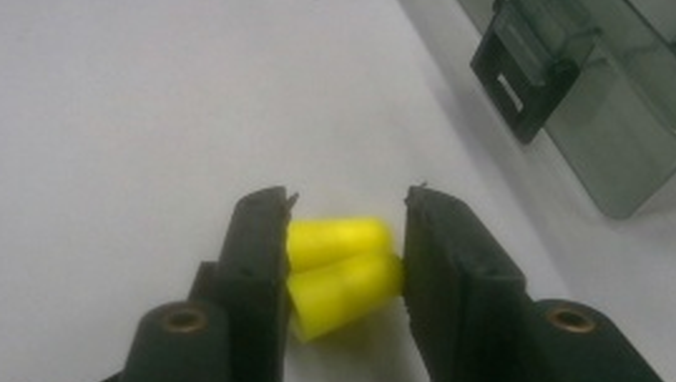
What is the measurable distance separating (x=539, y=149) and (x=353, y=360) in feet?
0.24

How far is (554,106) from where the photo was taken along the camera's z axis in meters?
0.13

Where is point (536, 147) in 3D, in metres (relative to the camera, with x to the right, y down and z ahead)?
(0.050, -0.011, 0.143)

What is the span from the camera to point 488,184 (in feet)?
0.45

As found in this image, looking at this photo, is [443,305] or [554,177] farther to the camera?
[554,177]

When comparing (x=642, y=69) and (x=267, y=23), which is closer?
(x=642, y=69)

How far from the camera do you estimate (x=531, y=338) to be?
6.5cm

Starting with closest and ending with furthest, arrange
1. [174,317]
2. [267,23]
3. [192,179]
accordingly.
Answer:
[174,317], [192,179], [267,23]

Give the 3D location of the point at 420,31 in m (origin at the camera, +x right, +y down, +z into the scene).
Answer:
(0.024, -0.047, 0.165)

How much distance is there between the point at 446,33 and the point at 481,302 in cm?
11.2

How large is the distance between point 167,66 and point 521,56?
94 millimetres

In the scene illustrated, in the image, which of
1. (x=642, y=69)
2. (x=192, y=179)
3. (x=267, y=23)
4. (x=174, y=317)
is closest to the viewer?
(x=174, y=317)

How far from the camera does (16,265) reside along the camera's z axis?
0.391ft

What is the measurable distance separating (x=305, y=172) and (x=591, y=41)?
0.223 feet

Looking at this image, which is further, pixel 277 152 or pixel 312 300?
pixel 277 152

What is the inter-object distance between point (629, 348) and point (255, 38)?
0.424 ft

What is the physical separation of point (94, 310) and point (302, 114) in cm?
7.1

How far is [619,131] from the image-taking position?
115 millimetres

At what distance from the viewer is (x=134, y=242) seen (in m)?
0.12

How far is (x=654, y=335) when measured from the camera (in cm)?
11.9

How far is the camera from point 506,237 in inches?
5.10

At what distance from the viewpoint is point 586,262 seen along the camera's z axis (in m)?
0.13

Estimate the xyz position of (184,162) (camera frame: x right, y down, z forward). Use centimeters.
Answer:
(-3.9, -0.7, 13.6)
